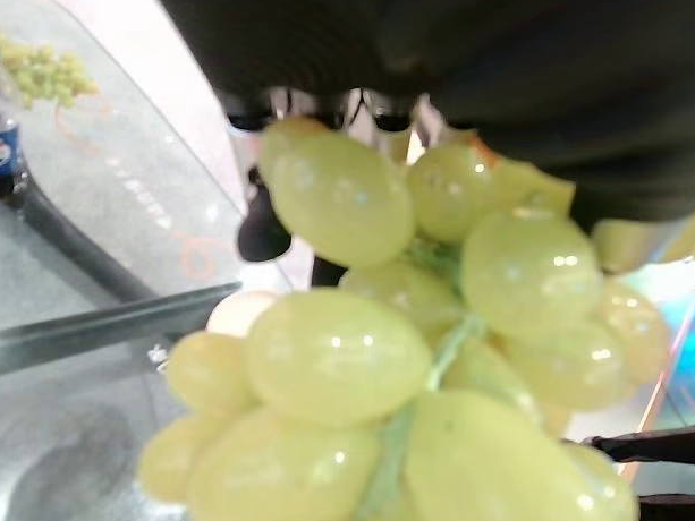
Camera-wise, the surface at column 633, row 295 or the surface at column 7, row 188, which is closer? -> the surface at column 633, row 295
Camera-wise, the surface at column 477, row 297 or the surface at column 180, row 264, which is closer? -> the surface at column 477, row 297
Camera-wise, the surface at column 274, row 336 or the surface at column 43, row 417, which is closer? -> the surface at column 274, row 336
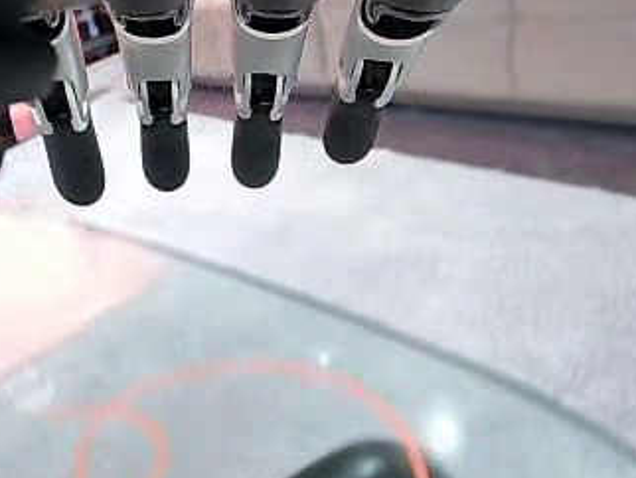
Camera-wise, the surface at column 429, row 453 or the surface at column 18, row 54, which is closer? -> the surface at column 18, row 54
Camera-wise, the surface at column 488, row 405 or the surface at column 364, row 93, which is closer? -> the surface at column 364, row 93
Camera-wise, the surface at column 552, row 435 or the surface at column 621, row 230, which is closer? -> the surface at column 552, row 435
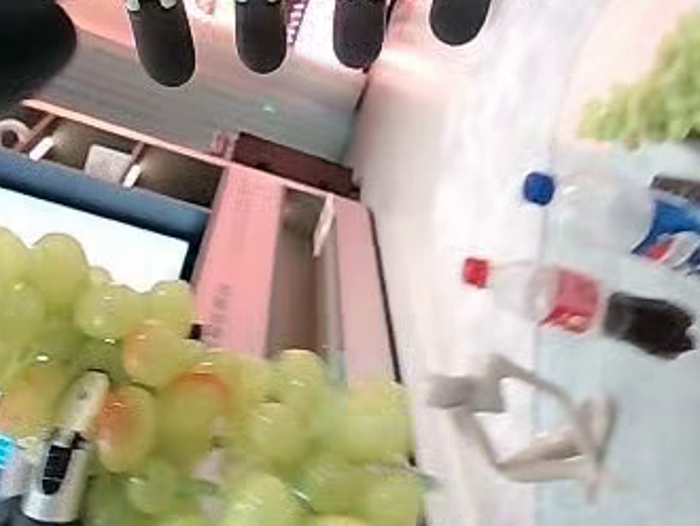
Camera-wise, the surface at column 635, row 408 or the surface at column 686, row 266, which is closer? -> the surface at column 686, row 266
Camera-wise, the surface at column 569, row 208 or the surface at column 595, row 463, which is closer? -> the surface at column 569, row 208
